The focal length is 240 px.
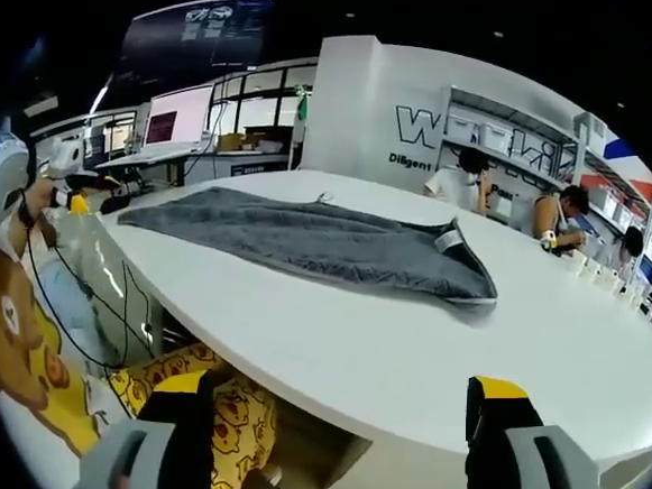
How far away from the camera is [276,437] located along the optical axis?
39.6cm

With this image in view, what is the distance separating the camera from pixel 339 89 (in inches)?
105.08

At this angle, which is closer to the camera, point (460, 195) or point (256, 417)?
point (256, 417)

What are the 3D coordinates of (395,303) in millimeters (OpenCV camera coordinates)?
(80, 68, 260)

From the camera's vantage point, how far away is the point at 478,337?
8.37 inches

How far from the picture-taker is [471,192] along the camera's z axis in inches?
64.13

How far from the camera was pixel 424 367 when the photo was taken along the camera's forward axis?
174 millimetres

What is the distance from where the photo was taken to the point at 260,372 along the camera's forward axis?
0.159m

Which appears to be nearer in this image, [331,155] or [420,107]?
[420,107]

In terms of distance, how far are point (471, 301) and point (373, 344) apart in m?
0.161

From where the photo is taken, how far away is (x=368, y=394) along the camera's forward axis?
0.148 m

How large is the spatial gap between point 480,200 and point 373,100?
1.874 meters

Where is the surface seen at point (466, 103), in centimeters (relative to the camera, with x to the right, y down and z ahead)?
(160.4, -172.1, 207.1)

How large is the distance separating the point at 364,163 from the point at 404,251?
2.707 metres

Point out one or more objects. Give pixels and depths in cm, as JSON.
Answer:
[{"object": "towel", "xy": [318, 240], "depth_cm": 37.9}]

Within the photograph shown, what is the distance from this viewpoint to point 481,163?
1.546 meters

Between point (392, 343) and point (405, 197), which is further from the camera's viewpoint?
point (405, 197)

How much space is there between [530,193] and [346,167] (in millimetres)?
2359
